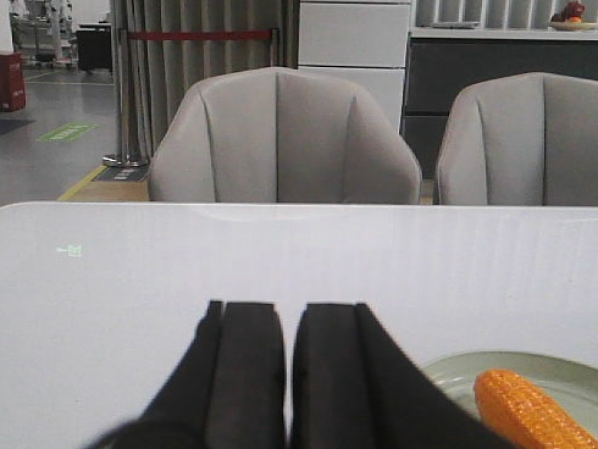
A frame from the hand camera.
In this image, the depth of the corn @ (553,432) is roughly 13.8 in.
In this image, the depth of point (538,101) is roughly 47.1 in.
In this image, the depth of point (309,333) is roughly 4.0 in.
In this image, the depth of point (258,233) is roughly 30.7 in.
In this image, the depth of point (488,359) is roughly 17.9 in.
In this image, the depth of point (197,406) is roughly 3.2 in.
